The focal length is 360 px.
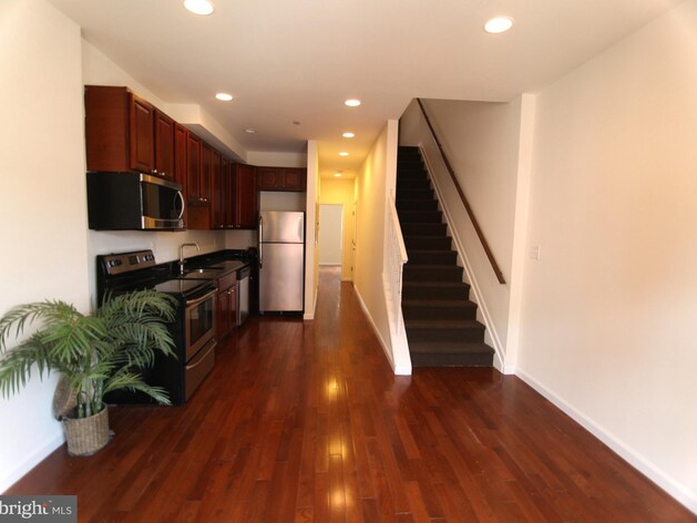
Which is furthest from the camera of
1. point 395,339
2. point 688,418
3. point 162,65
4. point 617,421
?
point 395,339

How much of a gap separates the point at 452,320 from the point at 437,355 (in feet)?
1.79

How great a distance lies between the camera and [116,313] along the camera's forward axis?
218 centimetres

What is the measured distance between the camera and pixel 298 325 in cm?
507

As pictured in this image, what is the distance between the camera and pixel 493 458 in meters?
2.17

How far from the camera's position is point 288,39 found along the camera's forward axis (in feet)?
7.50

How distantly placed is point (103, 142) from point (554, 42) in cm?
306

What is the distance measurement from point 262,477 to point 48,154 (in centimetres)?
219

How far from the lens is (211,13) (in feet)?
6.67

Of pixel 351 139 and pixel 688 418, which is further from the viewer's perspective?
pixel 351 139

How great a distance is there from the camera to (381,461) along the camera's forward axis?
211 cm

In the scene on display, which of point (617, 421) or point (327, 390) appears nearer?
point (617, 421)

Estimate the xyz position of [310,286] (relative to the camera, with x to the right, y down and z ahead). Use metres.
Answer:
(-0.57, 0.38, 5.39)

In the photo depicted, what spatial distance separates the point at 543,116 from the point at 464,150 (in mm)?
1373

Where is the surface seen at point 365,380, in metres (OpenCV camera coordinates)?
(0.15, 1.08, 3.24)

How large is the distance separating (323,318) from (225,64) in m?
3.70

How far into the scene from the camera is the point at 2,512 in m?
1.65

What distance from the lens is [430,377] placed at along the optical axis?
337 centimetres

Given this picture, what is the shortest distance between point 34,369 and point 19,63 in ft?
5.36

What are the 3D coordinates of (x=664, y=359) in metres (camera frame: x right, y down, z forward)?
(1.75, 0.54, 1.98)

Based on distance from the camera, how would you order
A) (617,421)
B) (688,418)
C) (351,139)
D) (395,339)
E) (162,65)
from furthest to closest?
(351,139) → (395,339) → (162,65) → (617,421) → (688,418)

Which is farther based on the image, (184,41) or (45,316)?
(184,41)

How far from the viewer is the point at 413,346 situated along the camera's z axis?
3669mm
